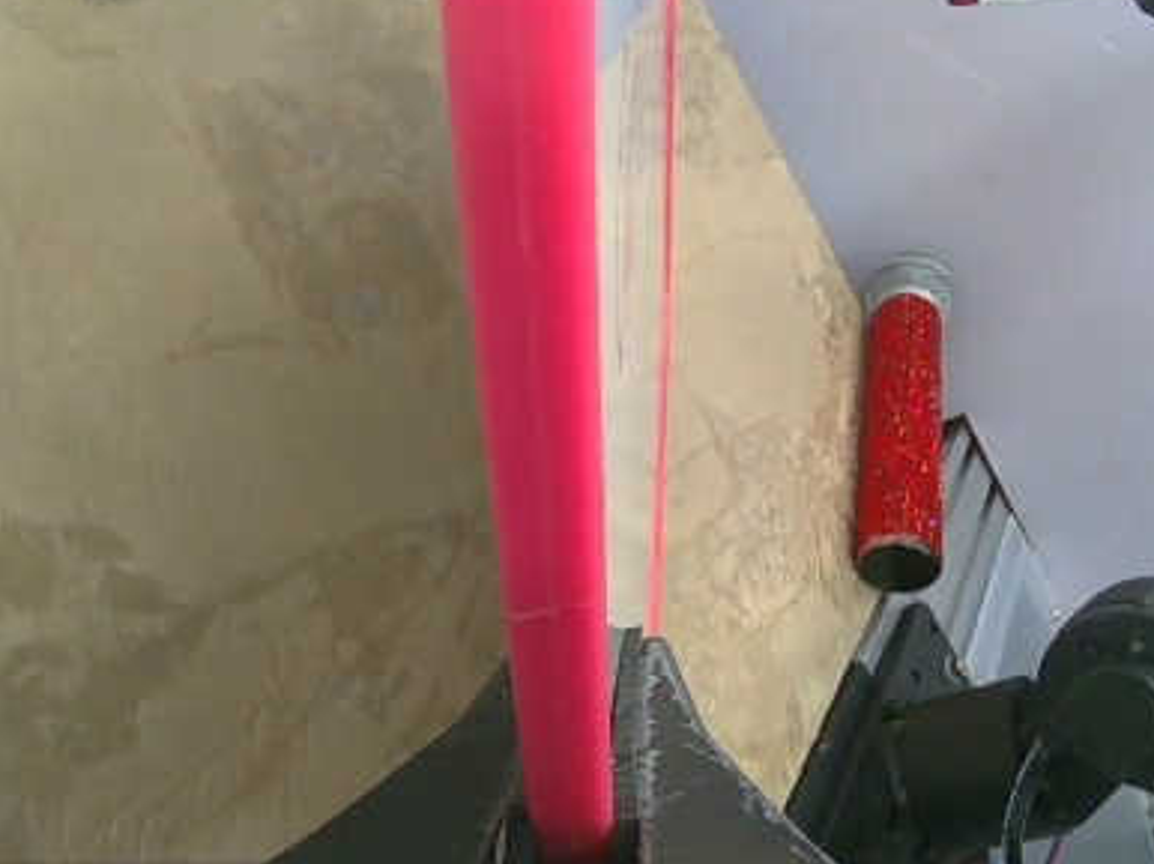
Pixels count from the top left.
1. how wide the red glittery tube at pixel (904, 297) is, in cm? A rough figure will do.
Approx. 4 cm
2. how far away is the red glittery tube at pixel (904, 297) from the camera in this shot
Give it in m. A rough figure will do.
Approx. 0.65 m
